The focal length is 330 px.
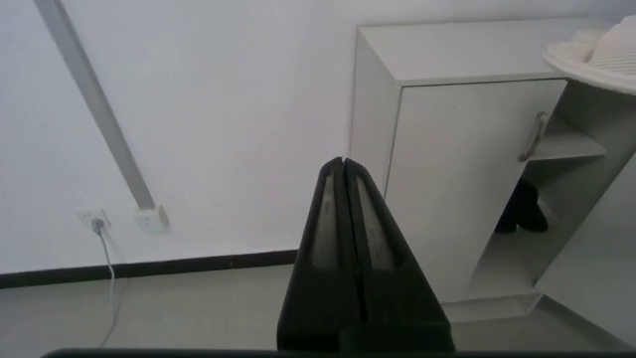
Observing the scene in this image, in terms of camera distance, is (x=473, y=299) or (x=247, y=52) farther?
(x=473, y=299)

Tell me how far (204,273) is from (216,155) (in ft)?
1.606

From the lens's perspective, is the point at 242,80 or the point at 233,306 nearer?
the point at 242,80

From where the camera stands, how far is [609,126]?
2.175 feet

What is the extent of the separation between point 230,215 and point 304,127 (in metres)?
0.362

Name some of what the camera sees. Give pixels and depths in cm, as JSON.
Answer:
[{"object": "shelf", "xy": [566, 147], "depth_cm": 67.2}, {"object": "handle", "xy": [539, 135], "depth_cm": 51.2}]

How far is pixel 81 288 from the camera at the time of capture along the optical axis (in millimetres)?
1077

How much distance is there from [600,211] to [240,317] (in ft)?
3.152

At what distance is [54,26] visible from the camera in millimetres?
601

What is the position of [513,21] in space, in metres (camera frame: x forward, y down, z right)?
(0.668, -0.337, 0.407)

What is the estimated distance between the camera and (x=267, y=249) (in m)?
1.080

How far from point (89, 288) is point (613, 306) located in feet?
4.892

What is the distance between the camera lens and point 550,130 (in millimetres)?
722

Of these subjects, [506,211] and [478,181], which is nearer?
[478,181]

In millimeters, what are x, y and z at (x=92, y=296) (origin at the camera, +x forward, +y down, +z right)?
(1058, 366, -727)

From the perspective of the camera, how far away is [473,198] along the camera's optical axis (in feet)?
1.995

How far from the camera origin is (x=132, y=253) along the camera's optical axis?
40.47 inches

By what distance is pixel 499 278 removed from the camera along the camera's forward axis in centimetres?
93.7
